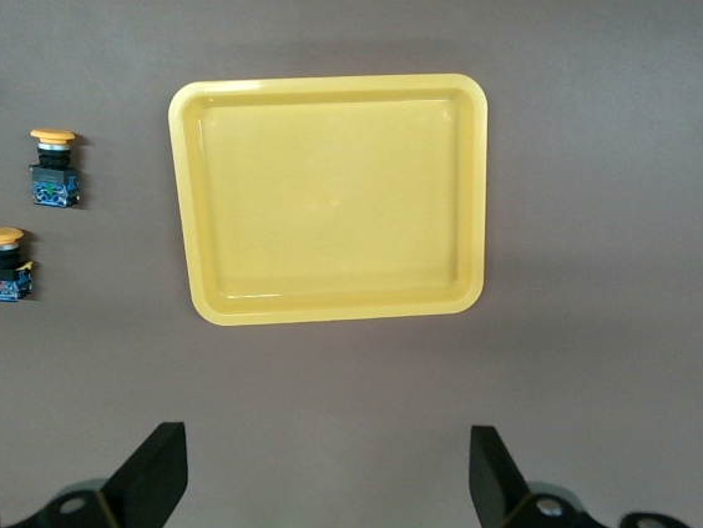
Where in the image can you see any yellow-capped buttons?
(5, 264)
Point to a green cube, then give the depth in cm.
Not in frame.
Where in the image can you see the yellow tray?
(188, 196)
